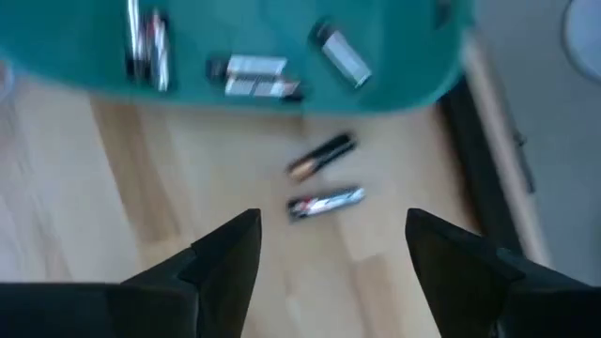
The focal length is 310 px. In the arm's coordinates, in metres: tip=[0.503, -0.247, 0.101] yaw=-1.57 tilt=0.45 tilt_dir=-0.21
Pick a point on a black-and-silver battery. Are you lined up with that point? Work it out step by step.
Black-and-silver battery: pixel (310, 206)
Where the gripper would land: (307, 209)
Offset right in the picture ~ 0.002 m
Offset up in the picture ~ 0.002 m
Picture right, in the arm's axes = (cos(yaw), sin(yaw)) = (cos(-1.57), sin(-1.57)) = (0.001, -1.000)
Picture up, in the arm's axes = (-sin(yaw), cos(yaw)) = (1.000, 0.001)
Move = offset right * picture right + offset up * picture up = 0.002 * (0.001, -1.000) + 0.002 * (1.000, 0.001) = (0.002, -0.002) m
New position = tip + move = (0.503, -0.247) + (0.002, -0.002) = (0.505, -0.249) m
Length of the move = sqrt(0.002**2 + (-0.002)**2) = 0.003 m
Lined up (within 0.02 m)? 0.003 < 0.02, so yes
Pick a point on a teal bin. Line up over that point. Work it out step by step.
Teal bin: pixel (63, 36)
Where the gripper would land: (307, 209)
Offset right in the picture ~ -0.134 m
Offset up in the picture ~ 0.092 m
Picture right, in the arm's axes = (cos(yaw), sin(yaw)) = (cos(-1.57), sin(-1.57)) = (0.001, -1.000)
Picture up, in the arm's axes = (-sin(yaw), cos(yaw)) = (1.000, 0.001)
Move = offset right * picture right + offset up * picture up = -0.134 * (0.001, -1.000) + 0.092 * (1.000, 0.001) = (0.092, 0.134) m
New position = tip + move = (0.503, -0.247) + (0.092, 0.134) = (0.595, -0.113) m
Length of the move = sqrt(0.092**2 + 0.134**2) = 0.163 m
Lined up before moving (within 0.02 m)? 0.163 >= 0.02, so no
